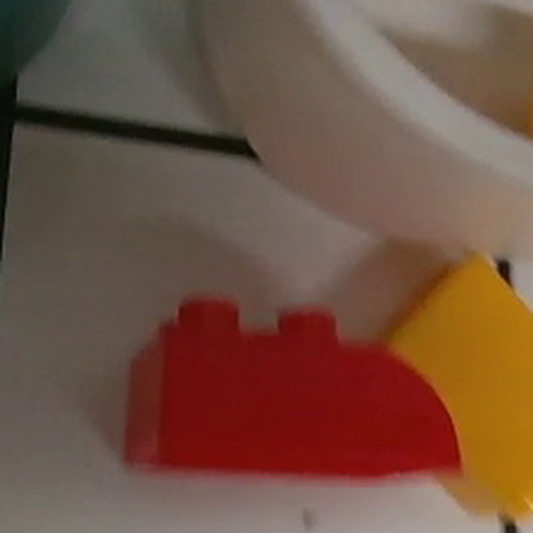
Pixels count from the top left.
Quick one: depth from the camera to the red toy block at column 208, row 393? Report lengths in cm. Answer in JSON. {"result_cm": 13.6}
